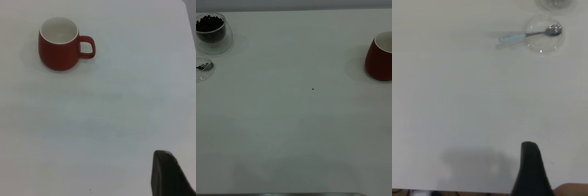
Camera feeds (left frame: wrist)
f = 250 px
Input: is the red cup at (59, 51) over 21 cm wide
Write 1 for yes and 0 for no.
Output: 0
